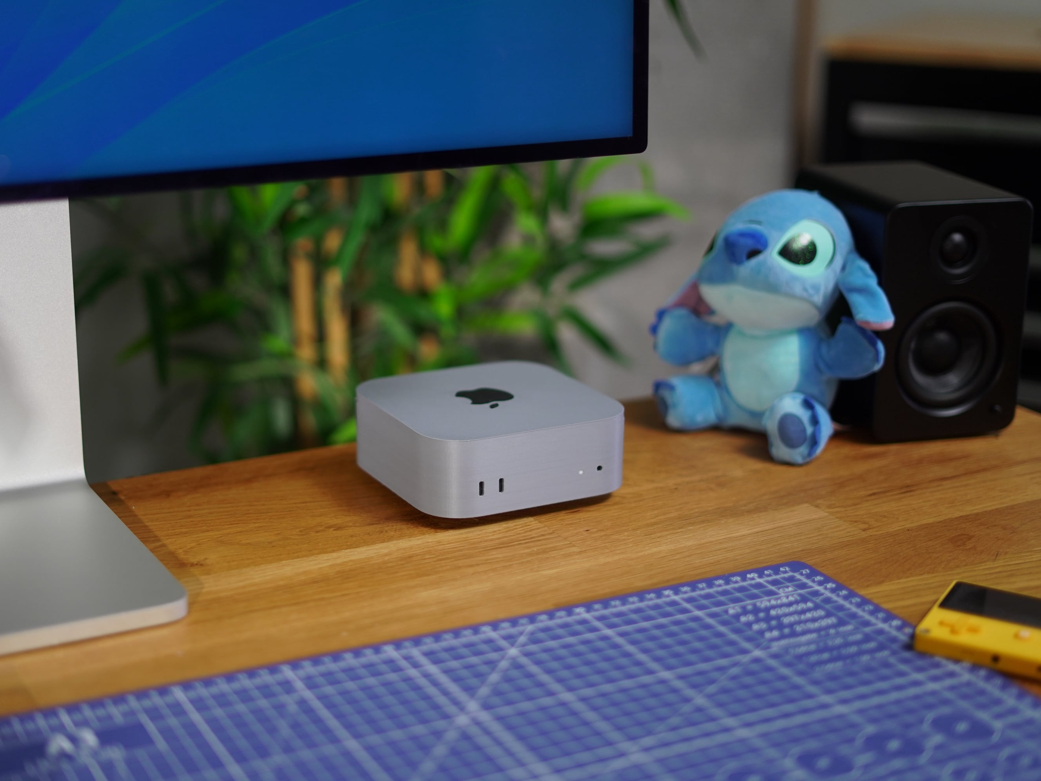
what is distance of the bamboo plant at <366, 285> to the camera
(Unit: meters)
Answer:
1.905 m
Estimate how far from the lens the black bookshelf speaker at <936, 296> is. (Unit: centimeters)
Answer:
115.1 cm
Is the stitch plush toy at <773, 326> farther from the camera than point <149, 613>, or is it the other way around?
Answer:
the stitch plush toy at <773, 326>
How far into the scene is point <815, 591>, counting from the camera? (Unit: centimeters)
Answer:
97.7 cm
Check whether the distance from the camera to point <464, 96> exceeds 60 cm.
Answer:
yes
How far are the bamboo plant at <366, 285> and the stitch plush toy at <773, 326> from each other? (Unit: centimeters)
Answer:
81.2 cm
